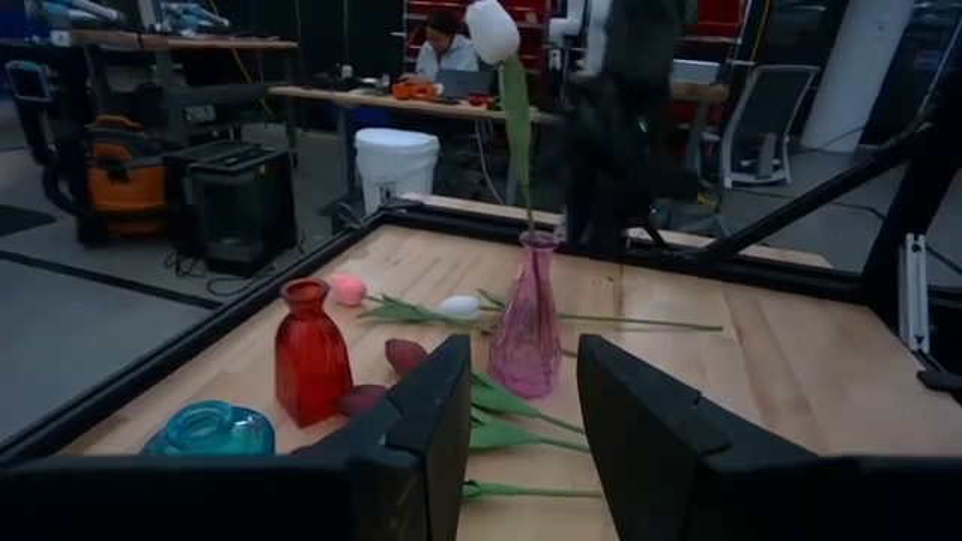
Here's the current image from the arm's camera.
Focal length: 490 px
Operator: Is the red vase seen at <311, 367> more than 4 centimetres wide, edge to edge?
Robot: Yep
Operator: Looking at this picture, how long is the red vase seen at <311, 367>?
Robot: About 11.7 centimetres
